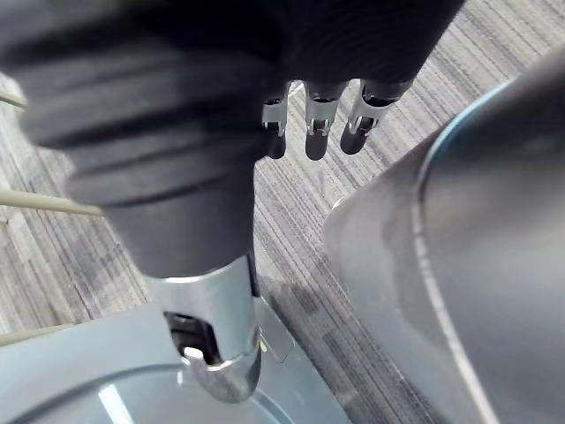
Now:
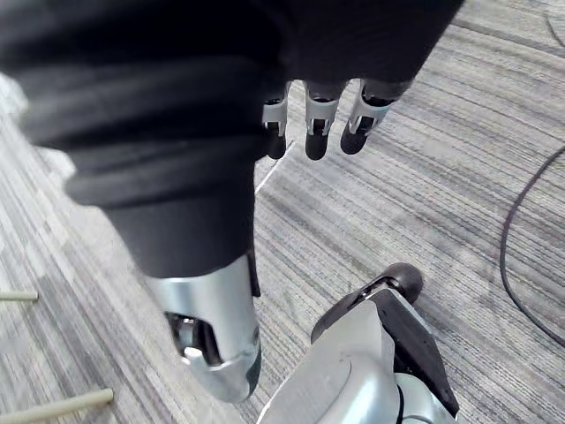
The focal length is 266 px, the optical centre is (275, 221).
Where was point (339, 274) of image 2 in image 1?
[366, 168]
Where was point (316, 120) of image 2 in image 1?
on the gripper
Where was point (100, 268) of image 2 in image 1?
hidden
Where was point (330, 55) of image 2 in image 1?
on the gripper
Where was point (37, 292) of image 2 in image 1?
hidden
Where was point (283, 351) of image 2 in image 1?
[303, 215]
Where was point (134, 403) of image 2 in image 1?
hidden
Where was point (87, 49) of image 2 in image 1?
on the gripper
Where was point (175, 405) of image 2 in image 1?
hidden
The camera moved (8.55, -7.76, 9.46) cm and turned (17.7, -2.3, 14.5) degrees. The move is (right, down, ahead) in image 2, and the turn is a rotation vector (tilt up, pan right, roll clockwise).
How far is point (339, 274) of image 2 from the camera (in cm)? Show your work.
In image 1: (366, 168)
Lens distortion: small
Corrected for the turn = (366, 168) rotated by (-17.7, 2.3, -14.5) degrees = (370, 228)
Shift in y = 228 - 274 = -46 px
Pixels from centre = 228 - 221 = 7 px
Depth = (focal length × move down - pixels from centre × move ahead) / shift = (266 × (-7.76) - 7 × 9.46) / (-46) = (-2064.16 - 66.22) / (-46) = -2130.38 / (-46) = 46.3 cm
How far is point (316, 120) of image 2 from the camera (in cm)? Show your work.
In image 1: it moves with the camera, so can't triangulate
Depth ≈ 15.8 cm
